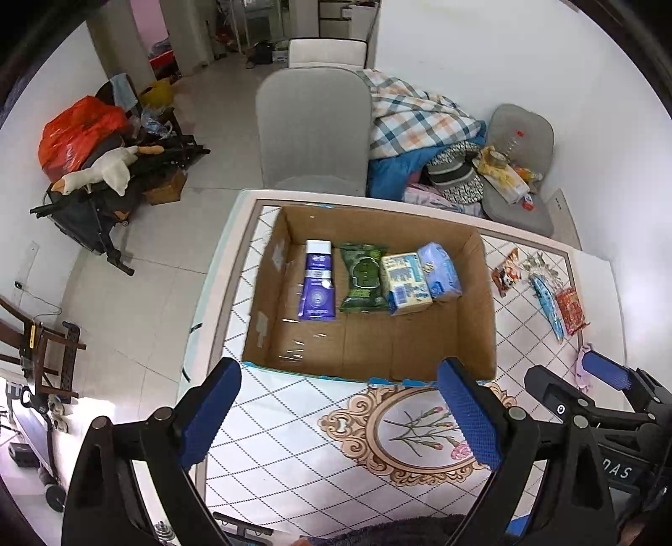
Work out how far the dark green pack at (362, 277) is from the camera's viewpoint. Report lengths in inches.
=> Roughly 16.3 in.
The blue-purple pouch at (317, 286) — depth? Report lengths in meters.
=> Depth: 0.433 m.
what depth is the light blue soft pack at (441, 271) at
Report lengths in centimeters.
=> 40.0 cm from the camera.
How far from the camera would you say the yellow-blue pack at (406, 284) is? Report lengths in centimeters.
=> That's 40.2 cm.
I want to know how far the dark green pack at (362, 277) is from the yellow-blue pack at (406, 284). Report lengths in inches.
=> The distance is about 2.8 in.
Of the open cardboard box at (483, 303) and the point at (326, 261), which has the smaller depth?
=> I'd say the open cardboard box at (483, 303).
